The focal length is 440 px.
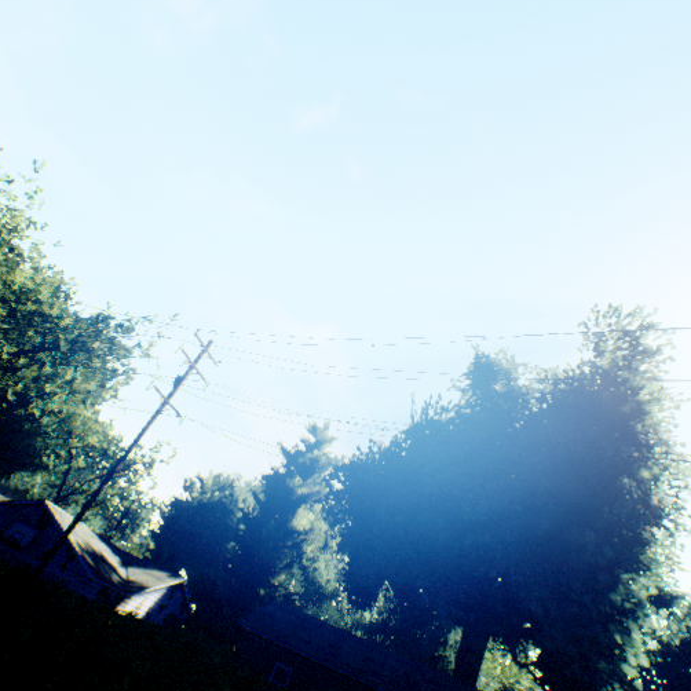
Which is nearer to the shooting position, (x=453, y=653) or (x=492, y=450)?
(x=492, y=450)

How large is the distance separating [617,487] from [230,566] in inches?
1288

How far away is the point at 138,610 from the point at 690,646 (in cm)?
5181

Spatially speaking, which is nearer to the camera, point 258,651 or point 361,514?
point 258,651

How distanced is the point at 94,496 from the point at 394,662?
74.5 ft

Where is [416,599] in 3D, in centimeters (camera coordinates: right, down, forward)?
(535, 1887, 3304)

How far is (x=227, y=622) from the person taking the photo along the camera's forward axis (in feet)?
116

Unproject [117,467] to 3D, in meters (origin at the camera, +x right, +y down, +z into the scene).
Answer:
(-7.48, 4.04, 14.99)

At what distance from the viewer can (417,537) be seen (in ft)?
104

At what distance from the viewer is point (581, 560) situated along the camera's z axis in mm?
23114

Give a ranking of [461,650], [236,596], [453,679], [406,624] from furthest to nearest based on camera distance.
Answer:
1. [236,596]
2. [406,624]
3. [461,650]
4. [453,679]

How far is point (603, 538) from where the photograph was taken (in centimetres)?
2700

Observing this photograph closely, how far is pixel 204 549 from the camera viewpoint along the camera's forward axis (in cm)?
5441

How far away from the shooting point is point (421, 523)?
31288 millimetres

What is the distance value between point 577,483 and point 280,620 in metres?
20.1

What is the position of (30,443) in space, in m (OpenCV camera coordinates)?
(-48.27, 15.25, 70.42)

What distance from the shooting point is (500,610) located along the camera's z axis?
88.5ft

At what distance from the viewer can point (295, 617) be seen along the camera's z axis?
29699 millimetres

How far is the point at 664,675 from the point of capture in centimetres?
4229

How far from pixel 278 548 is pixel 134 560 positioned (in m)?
13.3

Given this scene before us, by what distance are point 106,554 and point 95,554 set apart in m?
2.54

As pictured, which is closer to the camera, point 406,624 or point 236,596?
point 406,624

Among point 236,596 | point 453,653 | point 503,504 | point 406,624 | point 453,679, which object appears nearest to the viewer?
point 503,504
